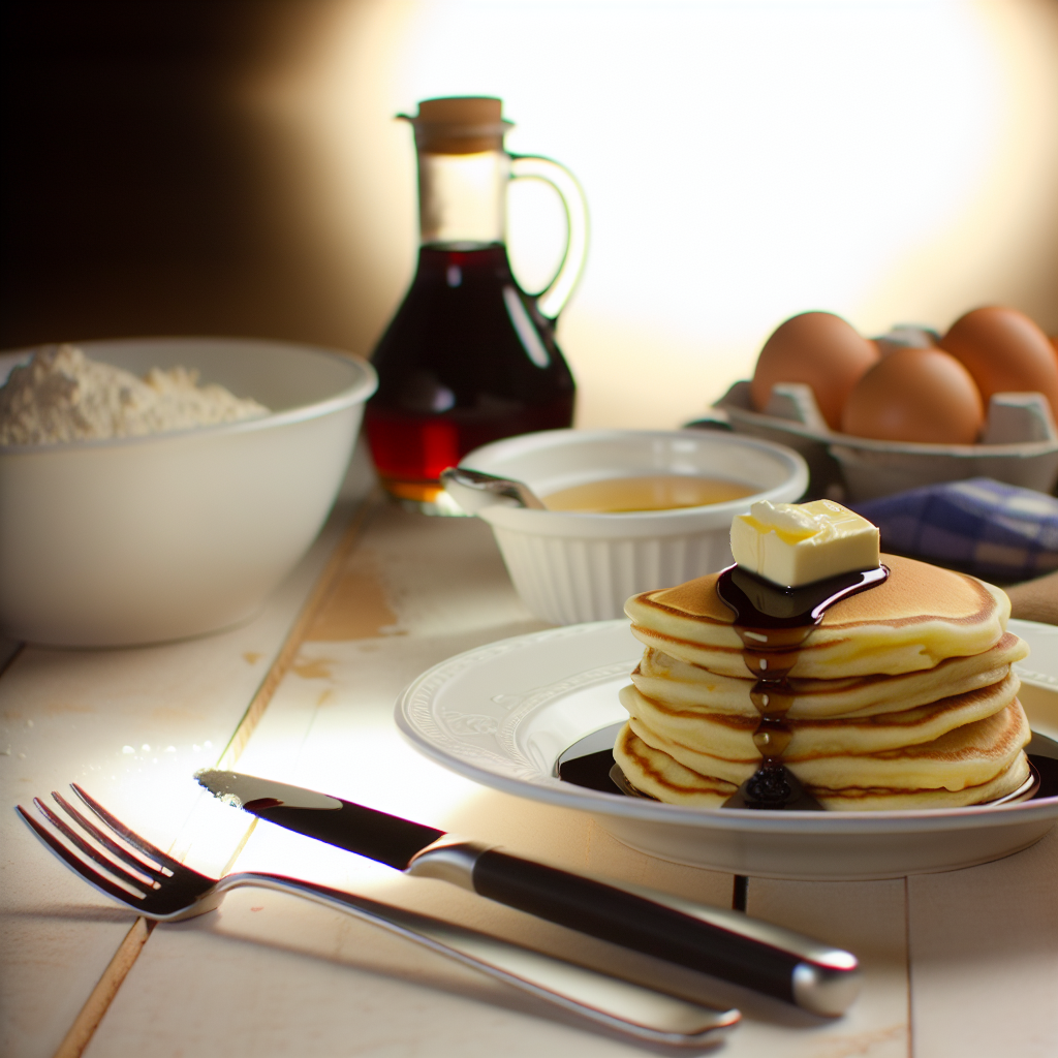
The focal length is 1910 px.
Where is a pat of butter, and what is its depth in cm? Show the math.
Pixel: (803, 541)
Endpoints: (732, 540), (877, 542)
Size in pixels = √((877 - 732)² + (542 - 540)²) = 145 px
Physical size ≈ 3.8 cm
Distance from the camera = focal length · physical size / size in pixels = 1910 · 3.8 / 145 = 50.1 cm
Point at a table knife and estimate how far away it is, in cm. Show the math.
Pixel: (566, 896)
Endpoints: (195, 775), (857, 992)
Size in pixels = √((857 - 195)² + (992 - 775)²) = 697 px
Physical size ≈ 16.2 cm
Distance from the camera = focal length · physical size / size in pixels = 1910 · 16.2 / 697 = 44.4 cm
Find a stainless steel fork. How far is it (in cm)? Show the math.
Pixel: (471, 948)
Endpoints: (21, 816), (730, 1027)
Size in pixels = √((730 - 21)² + (1027 - 816)²) = 740 px
Physical size ≈ 17.6 cm
Distance from the camera = focal length · physical size / size in pixels = 1910 · 17.6 / 740 = 45.4 cm
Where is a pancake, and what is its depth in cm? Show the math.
Pixel: (851, 798)
Endpoints: (623, 769), (1010, 791)
Size in pixels = √((1010 - 623)² + (791 - 769)²) = 388 px
Physical size ≈ 10.0 cm
Distance from the camera = focal length · physical size / size in pixels = 1910 · 10.0 / 388 = 49.2 cm
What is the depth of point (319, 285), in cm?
117.8
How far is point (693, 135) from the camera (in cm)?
117.9
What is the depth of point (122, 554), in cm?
66.2
